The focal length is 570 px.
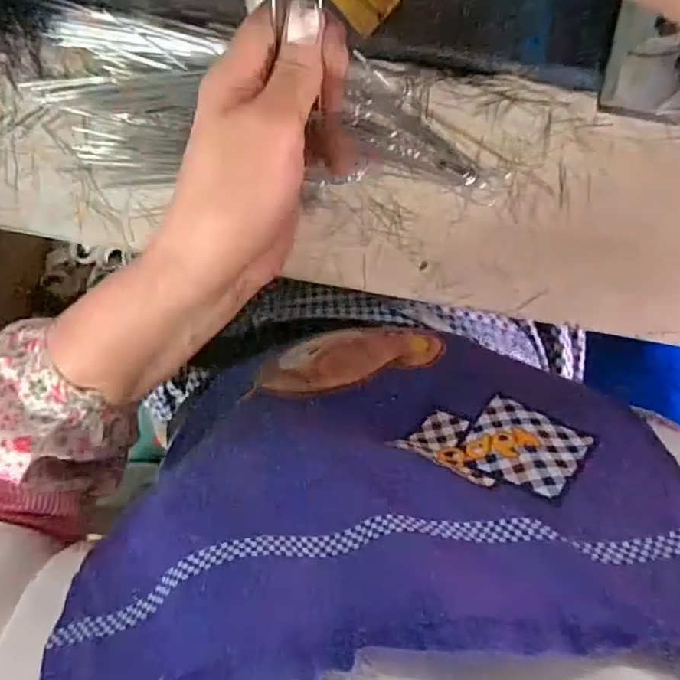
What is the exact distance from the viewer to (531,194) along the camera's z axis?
401 millimetres

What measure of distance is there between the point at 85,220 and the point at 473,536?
0.32 meters

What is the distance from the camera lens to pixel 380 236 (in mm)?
400

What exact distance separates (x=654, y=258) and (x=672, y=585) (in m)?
0.29

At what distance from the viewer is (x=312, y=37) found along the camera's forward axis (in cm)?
21.2

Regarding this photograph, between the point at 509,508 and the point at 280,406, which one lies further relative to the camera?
the point at 280,406

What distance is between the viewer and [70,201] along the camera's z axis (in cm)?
37.3

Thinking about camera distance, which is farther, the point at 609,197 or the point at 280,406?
the point at 609,197

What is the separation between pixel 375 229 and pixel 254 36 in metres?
0.20

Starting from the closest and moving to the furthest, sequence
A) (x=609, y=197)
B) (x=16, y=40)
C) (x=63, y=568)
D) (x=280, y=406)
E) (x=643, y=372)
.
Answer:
(x=63, y=568), (x=280, y=406), (x=16, y=40), (x=609, y=197), (x=643, y=372)

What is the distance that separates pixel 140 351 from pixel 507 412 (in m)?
0.16

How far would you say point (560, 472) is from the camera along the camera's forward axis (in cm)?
23.6

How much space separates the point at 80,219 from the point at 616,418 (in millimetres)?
344

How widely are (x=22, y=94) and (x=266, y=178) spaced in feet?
0.85

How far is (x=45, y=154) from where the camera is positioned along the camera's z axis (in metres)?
0.36

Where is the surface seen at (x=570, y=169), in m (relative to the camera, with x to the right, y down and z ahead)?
(0.157, -0.121, 0.397)

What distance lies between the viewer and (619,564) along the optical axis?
20.4 cm

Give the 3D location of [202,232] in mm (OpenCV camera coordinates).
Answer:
(-53, -42, 209)

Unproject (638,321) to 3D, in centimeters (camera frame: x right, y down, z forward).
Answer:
(21.2, -1.8, 43.1)

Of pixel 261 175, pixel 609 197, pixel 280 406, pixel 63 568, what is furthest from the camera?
pixel 609 197

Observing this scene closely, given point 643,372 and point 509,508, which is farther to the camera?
point 643,372

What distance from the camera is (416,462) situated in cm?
24.2

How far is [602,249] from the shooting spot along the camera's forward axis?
418 mm
